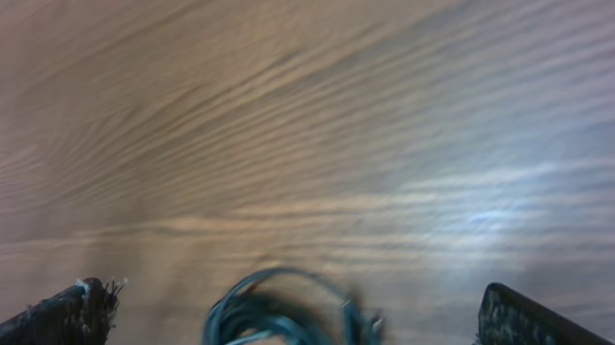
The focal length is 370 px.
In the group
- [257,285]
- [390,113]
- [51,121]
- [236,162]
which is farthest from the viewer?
[51,121]

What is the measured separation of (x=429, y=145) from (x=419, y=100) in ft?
0.101

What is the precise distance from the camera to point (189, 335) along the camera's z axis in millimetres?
299

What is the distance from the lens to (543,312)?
77 millimetres

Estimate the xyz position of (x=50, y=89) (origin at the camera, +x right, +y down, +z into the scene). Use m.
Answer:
(-0.329, -0.107, 0.465)

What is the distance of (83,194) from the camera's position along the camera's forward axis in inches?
15.54

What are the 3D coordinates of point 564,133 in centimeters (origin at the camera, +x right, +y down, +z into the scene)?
(14.0, -2.1, 20.3)

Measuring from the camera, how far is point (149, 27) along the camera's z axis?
0.390 m

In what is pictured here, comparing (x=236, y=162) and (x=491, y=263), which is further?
(x=236, y=162)

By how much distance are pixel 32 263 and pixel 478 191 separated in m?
0.468

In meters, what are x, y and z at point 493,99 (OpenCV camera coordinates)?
(0.111, -0.044, 0.223)

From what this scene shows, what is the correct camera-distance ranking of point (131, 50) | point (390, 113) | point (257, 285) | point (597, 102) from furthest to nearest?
point (131, 50)
point (257, 285)
point (390, 113)
point (597, 102)

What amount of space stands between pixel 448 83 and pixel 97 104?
36.9 centimetres

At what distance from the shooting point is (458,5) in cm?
24.1

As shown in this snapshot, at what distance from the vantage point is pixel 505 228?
0.689 feet

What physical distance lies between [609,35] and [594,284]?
132 mm

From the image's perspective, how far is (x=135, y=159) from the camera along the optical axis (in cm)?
36.5

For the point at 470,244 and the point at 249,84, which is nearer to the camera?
the point at 470,244

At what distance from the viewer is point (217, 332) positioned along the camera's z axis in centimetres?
26.9

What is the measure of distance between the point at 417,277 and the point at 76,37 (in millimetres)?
484

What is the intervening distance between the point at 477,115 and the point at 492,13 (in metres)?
0.066

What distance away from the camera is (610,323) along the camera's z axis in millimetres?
183

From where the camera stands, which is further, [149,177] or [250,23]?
[149,177]
